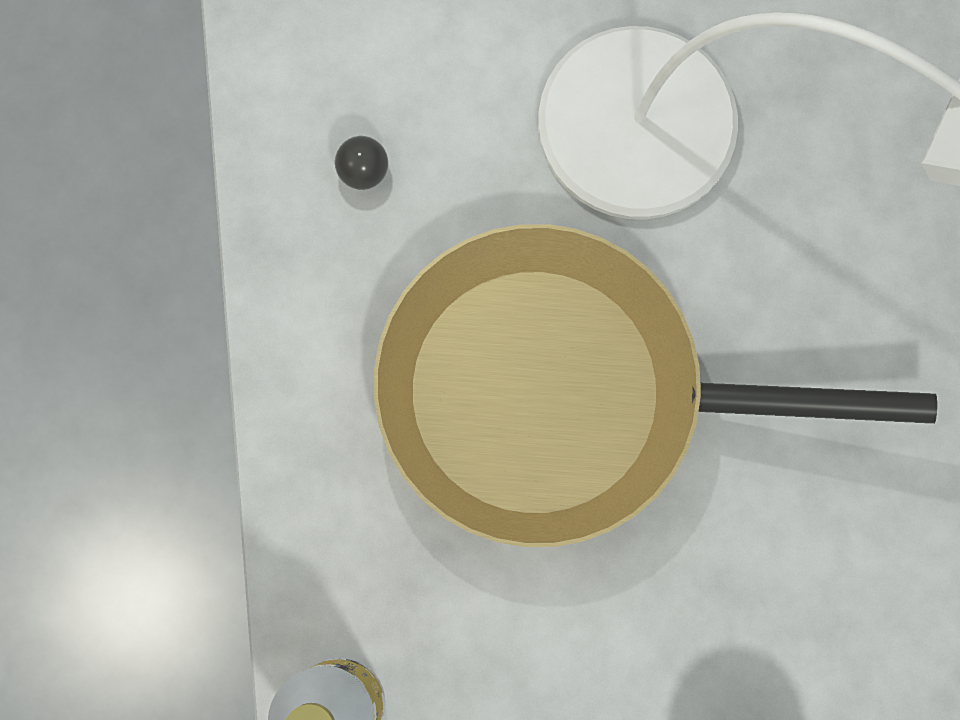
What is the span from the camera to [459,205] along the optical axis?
1.064m

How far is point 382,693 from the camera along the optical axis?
98.1 cm

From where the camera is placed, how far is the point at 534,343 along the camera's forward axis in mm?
1042

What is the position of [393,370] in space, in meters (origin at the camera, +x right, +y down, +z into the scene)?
(-0.064, 0.008, 1.013)

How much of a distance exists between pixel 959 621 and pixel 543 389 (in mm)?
355

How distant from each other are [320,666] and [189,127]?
126.6 cm

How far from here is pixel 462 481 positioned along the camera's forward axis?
1023 millimetres

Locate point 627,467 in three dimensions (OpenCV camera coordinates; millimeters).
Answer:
(111, 81, 1026)

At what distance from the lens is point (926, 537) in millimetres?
1023

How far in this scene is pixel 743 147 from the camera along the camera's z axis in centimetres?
107.4

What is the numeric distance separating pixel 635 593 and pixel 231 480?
3.266 ft

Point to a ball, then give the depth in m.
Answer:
[361, 162], 1.027 m

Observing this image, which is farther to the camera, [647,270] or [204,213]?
[204,213]

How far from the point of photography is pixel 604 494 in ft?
3.345

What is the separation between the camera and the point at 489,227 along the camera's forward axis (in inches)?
41.79

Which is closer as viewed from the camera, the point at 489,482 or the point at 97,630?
the point at 489,482

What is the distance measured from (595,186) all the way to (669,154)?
63 millimetres
